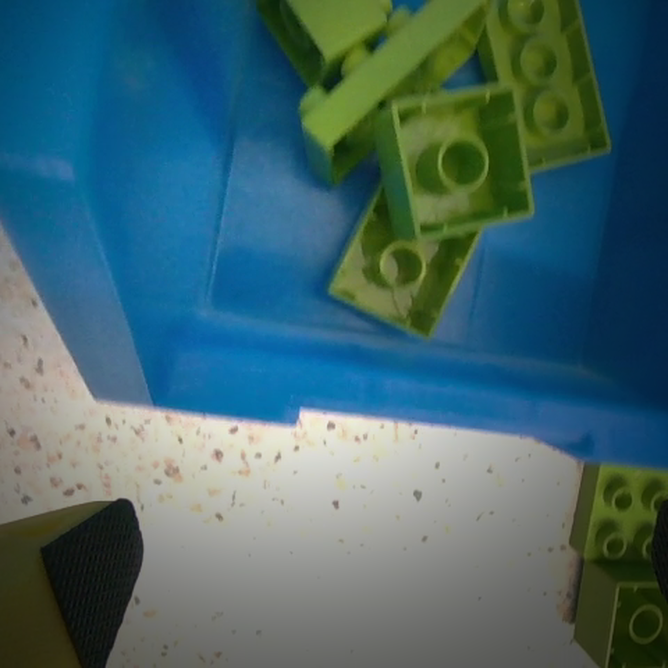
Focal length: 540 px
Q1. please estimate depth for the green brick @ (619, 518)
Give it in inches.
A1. 7.5 inches

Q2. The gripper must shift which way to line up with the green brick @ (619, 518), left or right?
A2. right

